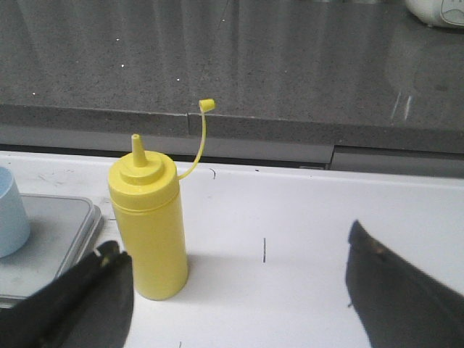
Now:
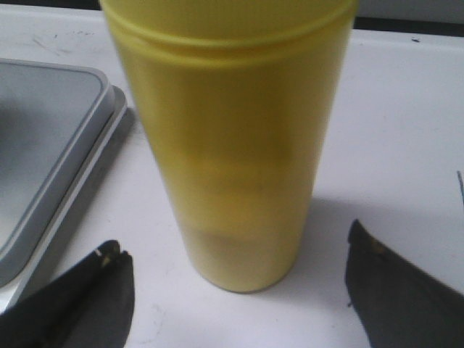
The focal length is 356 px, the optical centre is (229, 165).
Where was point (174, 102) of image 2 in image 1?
[128, 223]
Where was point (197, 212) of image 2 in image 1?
[136, 259]
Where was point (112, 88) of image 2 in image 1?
[94, 206]
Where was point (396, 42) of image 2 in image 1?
[247, 170]
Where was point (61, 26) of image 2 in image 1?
[56, 166]
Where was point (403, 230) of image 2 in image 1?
[235, 266]
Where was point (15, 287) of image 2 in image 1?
hidden
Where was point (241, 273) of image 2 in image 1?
[157, 289]
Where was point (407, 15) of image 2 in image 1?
[251, 156]
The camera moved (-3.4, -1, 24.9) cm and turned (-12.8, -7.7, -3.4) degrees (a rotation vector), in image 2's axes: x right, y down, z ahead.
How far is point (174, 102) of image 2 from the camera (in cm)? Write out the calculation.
Same point in image 1: (128, 223)
Lens distortion: small
Without the rotation = (128, 223) rotated by (12.8, 7.7, 3.4) degrees = (178, 138)
Disparity in y = 138 − 102 = 36 px
Pixels from centre = 138 − 165 = -27 px
Depth = (focal length × move down − pixels from centre × move ahead) ÷ disparity = (356 × (-1) − (-27) × 24.9) ÷ 36 = (-356 − (-672.3)) ÷ 36 = 316.3 ÷ 36 = 8.8 cm
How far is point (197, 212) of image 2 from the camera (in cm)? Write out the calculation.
Same point in image 1: (136, 259)
Lens distortion: small
Without the rotation = (136, 259) rotated by (12.8, 7.7, 3.4) degrees = (185, 172)
Disparity in y = 172 − 212 = -40 px
Pixels from centre = 172 − 165 = 7 px
Depth = (focal length × move down − pixels from centre × move ahead) ÷ disparity = (356 × (-1) − 7 × 24.9) ÷ (-40) = (-356 − 174.3) ÷ (-40) = -530.3 ÷ (-40) = 13.3 cm
